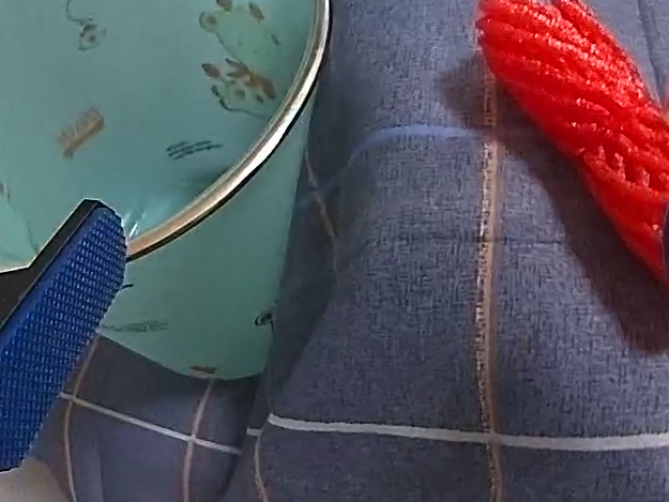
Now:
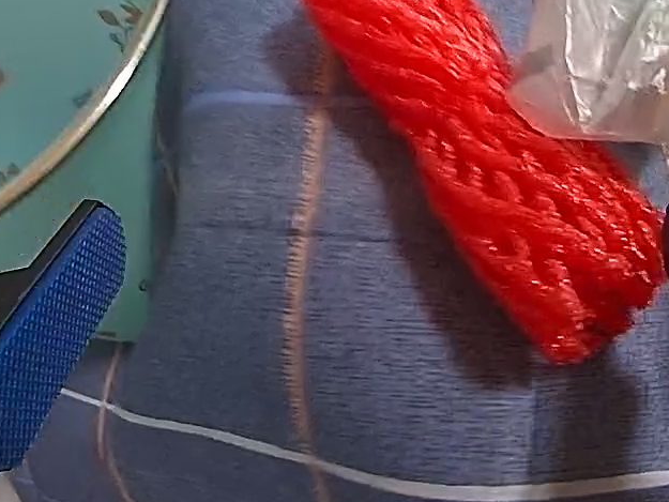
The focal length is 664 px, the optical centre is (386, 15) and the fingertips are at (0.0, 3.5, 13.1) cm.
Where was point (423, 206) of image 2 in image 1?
[593, 210]
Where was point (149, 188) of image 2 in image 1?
[290, 222]
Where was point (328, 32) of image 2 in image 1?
[504, 73]
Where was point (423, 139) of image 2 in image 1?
[594, 155]
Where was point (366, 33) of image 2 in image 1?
[545, 71]
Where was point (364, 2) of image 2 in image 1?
[544, 46]
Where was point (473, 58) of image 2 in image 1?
[632, 90]
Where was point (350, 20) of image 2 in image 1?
[531, 61]
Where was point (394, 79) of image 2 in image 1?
[569, 108]
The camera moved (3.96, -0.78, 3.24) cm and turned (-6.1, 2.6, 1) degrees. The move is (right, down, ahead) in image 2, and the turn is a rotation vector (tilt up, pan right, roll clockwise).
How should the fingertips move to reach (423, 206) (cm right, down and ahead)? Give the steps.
Match in image 1: (593, 210)
Lens distortion: too large to triangulate
Estimated depth ≈ 14.5 cm
Right of the camera = (x − centre x) × depth / focal length = (423 − 386) × 14.5 / 664 = 0.8 cm
Down from the camera = (y − centre y) × depth / focal length = (206 − 15) × 14.5 / 664 = 4.2 cm
From the fingertips = (right, down, depth) − fingertips = (0.8, 4.2, 14.5) − (0.0, 3.5, 13.1) = (0.8, 0.7, 1.4) cm
If I closed now, would that point be between the fingertips? maybe
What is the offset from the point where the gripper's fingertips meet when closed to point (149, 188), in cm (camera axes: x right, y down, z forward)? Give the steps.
Match in image 1: (290, 222)
Lens distortion: too large to triangulate
Estimated depth ≈ 23.0 cm
Right of the camera ≈ -8.8 cm
Down from the camera ≈ 6.4 cm
From the fingertips = (right, down, depth) − fingertips = (-8.8, 6.4, 23.0) − (0.0, 3.5, 13.1) = (-8.8, 2.9, 9.9) cm
If I closed now, would that point be between the fingertips? no
